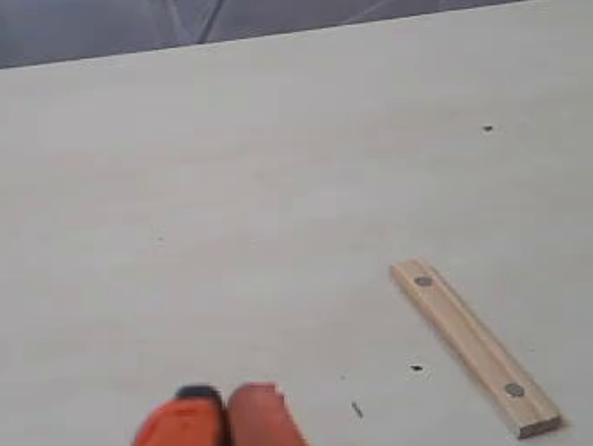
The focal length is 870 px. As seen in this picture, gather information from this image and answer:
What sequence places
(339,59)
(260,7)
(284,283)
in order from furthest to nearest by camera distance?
(260,7)
(339,59)
(284,283)

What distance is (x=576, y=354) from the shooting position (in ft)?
1.284

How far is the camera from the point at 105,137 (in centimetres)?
56.4

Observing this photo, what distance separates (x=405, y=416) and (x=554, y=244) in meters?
0.146

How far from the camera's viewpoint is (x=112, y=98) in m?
0.612

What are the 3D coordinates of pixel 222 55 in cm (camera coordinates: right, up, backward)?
(-5.7, 12.9, -66.9)

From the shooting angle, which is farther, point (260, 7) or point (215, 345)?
point (260, 7)

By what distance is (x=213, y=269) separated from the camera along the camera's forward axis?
443 mm

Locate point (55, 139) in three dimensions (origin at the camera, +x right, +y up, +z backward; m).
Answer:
(-0.158, 0.055, -0.563)

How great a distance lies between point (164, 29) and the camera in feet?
2.780

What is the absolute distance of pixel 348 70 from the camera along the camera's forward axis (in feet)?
2.103

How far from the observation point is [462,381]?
0.378 m

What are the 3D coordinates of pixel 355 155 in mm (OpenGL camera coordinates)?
(36, 41, -537)

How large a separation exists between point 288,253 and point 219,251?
0.036m

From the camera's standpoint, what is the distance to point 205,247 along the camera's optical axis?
18.08 inches

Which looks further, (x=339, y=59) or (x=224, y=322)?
(x=339, y=59)

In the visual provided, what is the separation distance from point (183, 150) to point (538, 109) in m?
0.231

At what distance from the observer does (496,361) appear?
0.384 m

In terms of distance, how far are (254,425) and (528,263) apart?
36.2 cm

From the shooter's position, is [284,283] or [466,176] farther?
[466,176]

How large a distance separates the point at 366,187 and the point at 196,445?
0.416m

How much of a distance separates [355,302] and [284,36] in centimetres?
33.8

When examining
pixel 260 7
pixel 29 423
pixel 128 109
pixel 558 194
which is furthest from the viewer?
pixel 260 7
